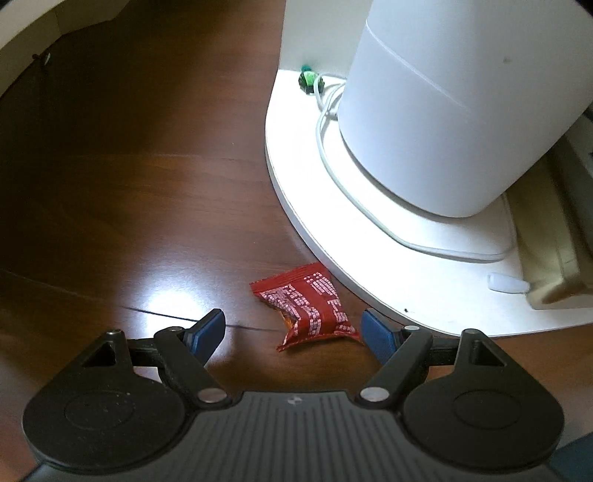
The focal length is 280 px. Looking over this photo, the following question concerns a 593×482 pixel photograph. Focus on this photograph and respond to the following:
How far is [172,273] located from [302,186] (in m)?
0.121

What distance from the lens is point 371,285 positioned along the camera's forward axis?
184mm

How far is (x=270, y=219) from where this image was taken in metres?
0.219

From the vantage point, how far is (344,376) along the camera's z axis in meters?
0.169

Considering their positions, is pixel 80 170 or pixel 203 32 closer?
pixel 80 170

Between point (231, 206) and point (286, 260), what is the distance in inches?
2.53

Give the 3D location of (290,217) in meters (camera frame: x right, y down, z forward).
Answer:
(-0.003, -0.023, 0.215)

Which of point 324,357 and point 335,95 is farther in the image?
point 335,95

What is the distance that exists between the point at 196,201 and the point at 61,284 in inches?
5.59

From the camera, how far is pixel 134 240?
0.632 feet

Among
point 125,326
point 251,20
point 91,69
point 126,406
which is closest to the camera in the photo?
point 126,406

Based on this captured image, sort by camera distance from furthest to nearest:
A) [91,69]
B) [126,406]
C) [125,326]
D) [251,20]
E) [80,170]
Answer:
[251,20] → [91,69] → [80,170] → [125,326] → [126,406]

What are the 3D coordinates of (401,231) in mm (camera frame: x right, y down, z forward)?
(86, -12, 205)

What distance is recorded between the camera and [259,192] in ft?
0.749

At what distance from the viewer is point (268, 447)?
43mm

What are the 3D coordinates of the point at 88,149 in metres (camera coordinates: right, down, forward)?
(-0.225, -0.107, 0.224)

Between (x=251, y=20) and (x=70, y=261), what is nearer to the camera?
(x=70, y=261)

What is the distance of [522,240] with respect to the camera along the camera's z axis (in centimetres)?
20.9

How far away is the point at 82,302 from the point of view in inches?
6.45

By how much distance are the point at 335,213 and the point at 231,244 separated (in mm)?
83

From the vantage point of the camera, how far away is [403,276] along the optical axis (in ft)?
0.627

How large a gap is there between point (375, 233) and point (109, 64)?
479mm

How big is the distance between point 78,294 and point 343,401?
0.212 meters
